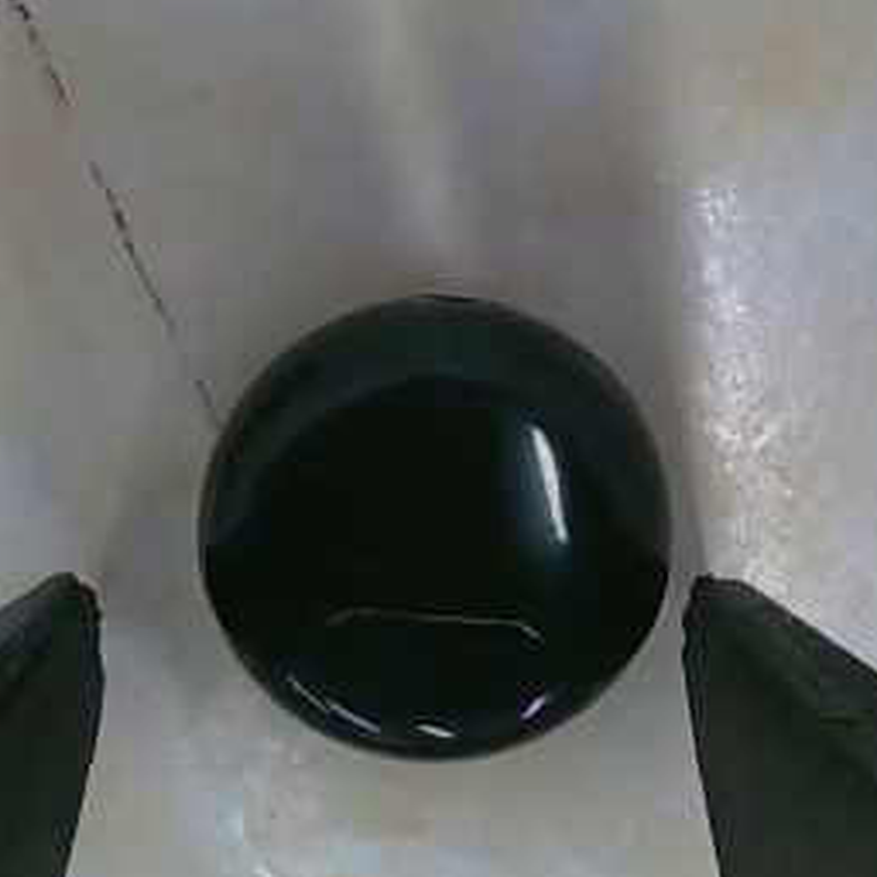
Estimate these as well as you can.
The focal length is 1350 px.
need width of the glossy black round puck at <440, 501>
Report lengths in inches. Just about 1.9 in.
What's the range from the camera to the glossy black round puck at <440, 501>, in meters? The glossy black round puck at <440, 501> sits about 0.131 m away.
